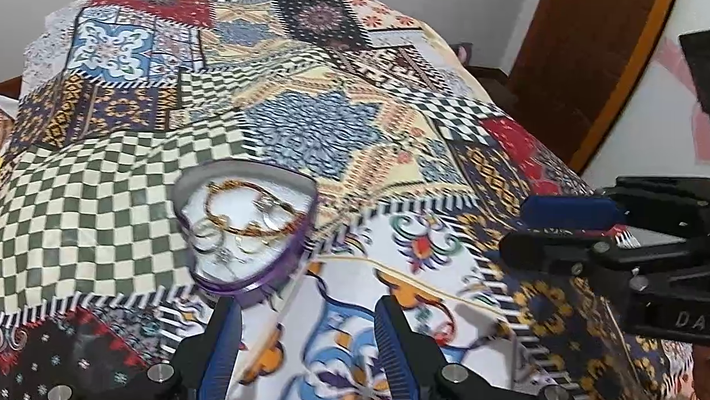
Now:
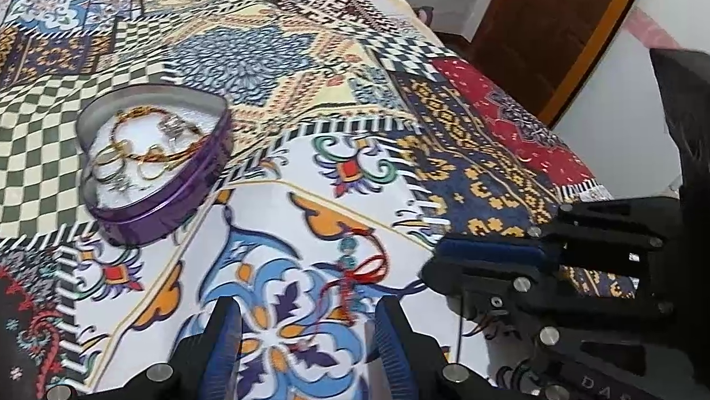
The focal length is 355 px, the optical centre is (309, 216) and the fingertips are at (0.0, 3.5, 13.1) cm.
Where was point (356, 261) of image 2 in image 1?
[430, 328]
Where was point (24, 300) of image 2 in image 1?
[130, 355]
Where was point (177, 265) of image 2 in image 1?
[276, 328]
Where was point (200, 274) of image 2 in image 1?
[301, 338]
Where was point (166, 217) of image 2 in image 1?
[265, 286]
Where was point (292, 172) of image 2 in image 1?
[376, 250]
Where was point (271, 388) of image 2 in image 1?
out of view
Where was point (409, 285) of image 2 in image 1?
[473, 342]
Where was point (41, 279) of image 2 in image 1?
[144, 336]
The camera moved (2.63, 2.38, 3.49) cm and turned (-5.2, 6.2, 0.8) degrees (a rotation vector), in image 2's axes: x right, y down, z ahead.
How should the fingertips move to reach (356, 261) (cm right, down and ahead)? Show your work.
Same point in image 1: (430, 328)
Lens distortion: too large to triangulate
Depth by eye ~ 15.4 cm
Right of the camera = (x - centre x) * depth / focal length = (356 - 309) * 15.4 / 355 = 2.0 cm
Down from the camera = (y - centre y) * depth / focal length = (261 - 216) * 15.4 / 355 = 2.0 cm
From the fingertips = (right, down, depth) - fingertips = (2.0, 2.0, 15.4) - (0.0, 3.5, 13.1) = (2.0, -1.5, 2.3) cm
Would closing now pinch that exact spot? no
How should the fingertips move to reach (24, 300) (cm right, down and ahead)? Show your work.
Same point in image 1: (130, 355)
Lens distortion: too large to triangulate
Depth by eye ~ 13.9 cm
Right of the camera ~ -15.1 cm
Down from the camera ~ 4.4 cm
From the fingertips = (right, down, depth) - fingertips = (-15.1, 4.4, 13.9) - (0.0, 3.5, 13.1) = (-15.1, 0.9, 0.8) cm
Would closing now pinch that exact spot? no
